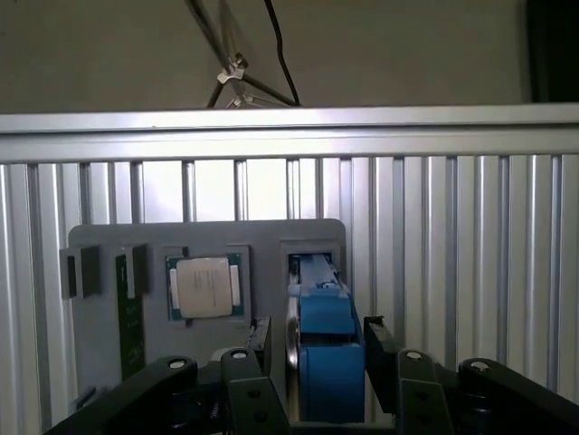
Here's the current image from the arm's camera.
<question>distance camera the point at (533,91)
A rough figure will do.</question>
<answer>105 centimeters.</answer>
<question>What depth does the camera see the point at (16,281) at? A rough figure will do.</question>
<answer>27 centimeters.</answer>
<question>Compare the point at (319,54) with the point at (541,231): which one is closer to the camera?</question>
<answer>The point at (541,231).</answer>
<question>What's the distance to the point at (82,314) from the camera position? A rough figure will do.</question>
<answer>26 centimeters.</answer>
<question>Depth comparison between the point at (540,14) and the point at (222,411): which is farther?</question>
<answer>The point at (540,14).</answer>
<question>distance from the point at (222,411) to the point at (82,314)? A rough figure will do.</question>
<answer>21 centimeters.</answer>
